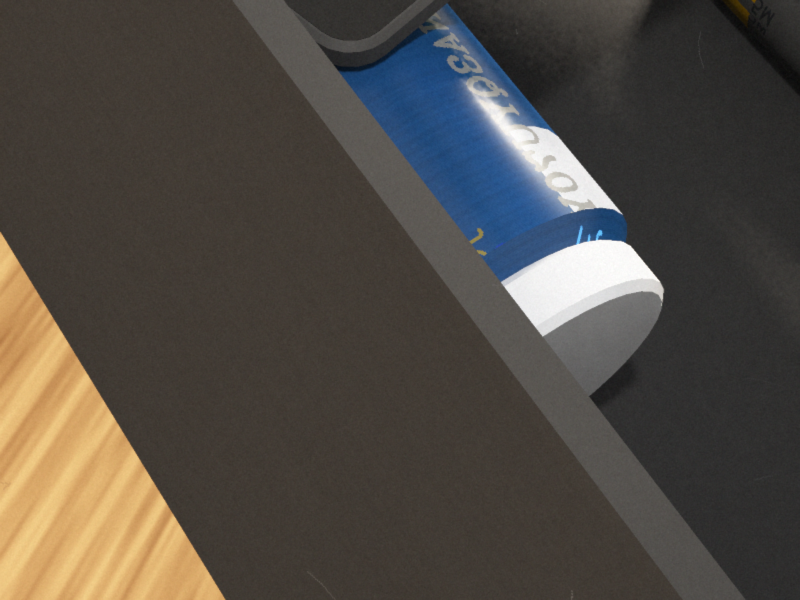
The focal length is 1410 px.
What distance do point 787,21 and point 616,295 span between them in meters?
0.236

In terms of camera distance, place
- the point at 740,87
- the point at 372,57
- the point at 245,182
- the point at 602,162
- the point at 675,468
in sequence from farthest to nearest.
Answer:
the point at 740,87
the point at 602,162
the point at 675,468
the point at 372,57
the point at 245,182

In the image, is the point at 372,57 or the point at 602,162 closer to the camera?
the point at 372,57

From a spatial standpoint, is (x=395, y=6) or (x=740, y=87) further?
(x=740, y=87)

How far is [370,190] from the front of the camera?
0.757 feet

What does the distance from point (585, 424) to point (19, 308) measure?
172 millimetres

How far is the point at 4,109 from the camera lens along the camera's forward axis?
1.077 feet

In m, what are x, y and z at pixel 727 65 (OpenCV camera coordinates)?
(0.118, -0.085, 0.510)

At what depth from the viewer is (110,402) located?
1.075 feet

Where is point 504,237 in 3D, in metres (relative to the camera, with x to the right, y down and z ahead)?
(0.022, -0.013, 0.295)

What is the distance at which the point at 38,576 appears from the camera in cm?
29.8

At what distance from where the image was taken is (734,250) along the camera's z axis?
1.463 ft

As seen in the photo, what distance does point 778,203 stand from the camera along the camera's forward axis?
0.470m

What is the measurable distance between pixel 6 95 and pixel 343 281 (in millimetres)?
123

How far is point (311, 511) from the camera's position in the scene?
272 millimetres

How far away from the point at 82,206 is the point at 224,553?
82 millimetres

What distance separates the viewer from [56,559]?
301 millimetres

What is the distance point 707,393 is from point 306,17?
0.551ft

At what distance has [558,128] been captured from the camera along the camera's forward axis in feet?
1.481

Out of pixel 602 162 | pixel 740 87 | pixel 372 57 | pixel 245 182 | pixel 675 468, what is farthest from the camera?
pixel 740 87

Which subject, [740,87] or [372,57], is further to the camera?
[740,87]

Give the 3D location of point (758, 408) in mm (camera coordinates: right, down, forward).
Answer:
(103, 31, 405)

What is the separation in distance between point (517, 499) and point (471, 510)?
0.041 feet
